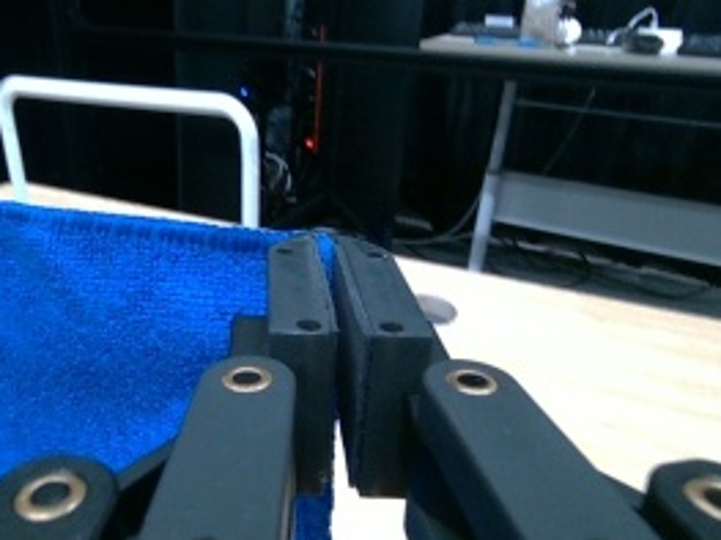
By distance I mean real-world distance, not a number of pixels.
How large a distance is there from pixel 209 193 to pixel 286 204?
1.316 feet

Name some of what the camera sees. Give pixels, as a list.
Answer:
- rack [127, 102]

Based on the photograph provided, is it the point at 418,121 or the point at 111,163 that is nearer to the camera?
the point at 111,163

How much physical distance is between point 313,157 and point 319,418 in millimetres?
2166

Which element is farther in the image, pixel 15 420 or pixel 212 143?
pixel 212 143

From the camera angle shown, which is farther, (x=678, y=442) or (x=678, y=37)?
(x=678, y=37)

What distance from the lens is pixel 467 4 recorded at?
1907 mm

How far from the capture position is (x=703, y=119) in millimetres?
1827

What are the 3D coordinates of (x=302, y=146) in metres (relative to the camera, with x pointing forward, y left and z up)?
(2.163, 0.216, 0.449)

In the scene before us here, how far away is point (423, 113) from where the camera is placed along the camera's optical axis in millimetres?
2075

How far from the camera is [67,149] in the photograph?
1466 millimetres

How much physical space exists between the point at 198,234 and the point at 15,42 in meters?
1.546

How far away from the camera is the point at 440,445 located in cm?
6.8

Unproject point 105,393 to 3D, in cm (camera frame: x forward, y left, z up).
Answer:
(15.2, 6.8, -3.3)

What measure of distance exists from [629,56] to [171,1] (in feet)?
3.256

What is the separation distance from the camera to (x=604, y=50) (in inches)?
48.08

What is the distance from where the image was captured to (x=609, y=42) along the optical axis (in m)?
1.305

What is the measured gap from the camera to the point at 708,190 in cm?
189.6
